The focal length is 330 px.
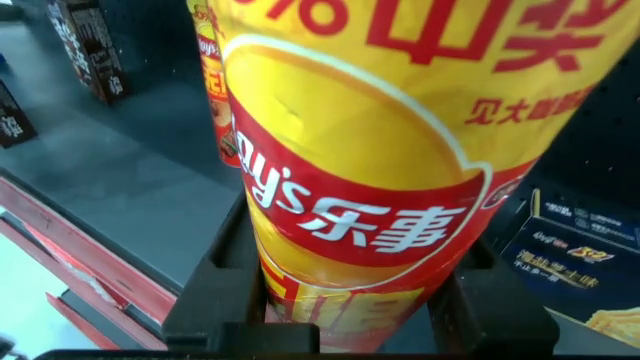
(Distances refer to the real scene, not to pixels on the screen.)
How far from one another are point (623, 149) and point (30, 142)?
73.6cm

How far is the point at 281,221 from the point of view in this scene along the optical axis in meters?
0.065

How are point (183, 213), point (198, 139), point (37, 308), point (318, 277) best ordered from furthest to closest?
point (37, 308)
point (198, 139)
point (183, 213)
point (318, 277)

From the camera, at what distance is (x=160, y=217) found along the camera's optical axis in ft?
1.252

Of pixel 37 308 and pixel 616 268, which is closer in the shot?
pixel 616 268

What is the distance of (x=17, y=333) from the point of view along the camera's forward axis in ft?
3.569

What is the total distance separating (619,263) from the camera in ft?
0.852

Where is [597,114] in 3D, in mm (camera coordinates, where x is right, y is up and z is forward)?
(265, 67, 312)

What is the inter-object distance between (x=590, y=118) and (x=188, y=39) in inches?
22.05

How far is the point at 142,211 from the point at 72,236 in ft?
0.248

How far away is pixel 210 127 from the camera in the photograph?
52.3 cm

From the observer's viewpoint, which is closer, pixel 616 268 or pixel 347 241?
pixel 347 241

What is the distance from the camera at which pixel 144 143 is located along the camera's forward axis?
48.5 centimetres

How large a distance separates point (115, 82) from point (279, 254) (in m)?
0.566

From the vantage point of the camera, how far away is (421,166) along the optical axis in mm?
50

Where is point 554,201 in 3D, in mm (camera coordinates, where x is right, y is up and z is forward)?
(200, -14, 281)

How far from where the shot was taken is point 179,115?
1.764ft

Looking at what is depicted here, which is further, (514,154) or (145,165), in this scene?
(145,165)

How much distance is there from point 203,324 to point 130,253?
1.067 feet

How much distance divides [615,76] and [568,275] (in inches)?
7.15

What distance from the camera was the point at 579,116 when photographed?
320 millimetres

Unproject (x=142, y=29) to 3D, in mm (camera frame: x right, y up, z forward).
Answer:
(-323, 282, 587)

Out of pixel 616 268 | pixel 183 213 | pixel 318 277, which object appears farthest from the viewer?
pixel 183 213
